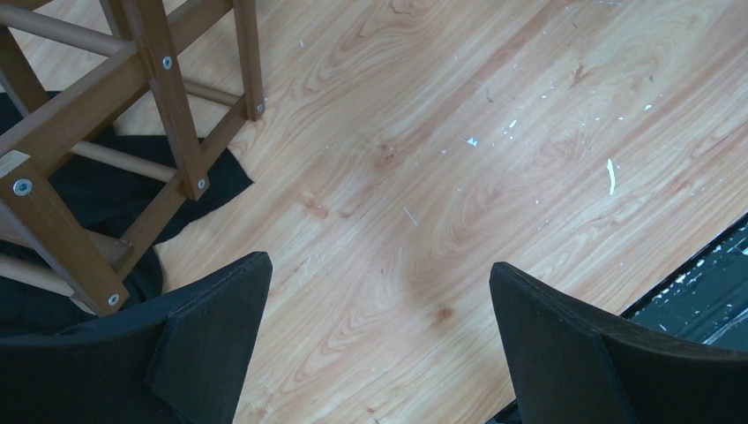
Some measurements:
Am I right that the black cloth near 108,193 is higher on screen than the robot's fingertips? yes
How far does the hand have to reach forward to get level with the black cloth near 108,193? 15.1 cm
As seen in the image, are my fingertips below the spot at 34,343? no
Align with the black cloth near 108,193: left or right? left
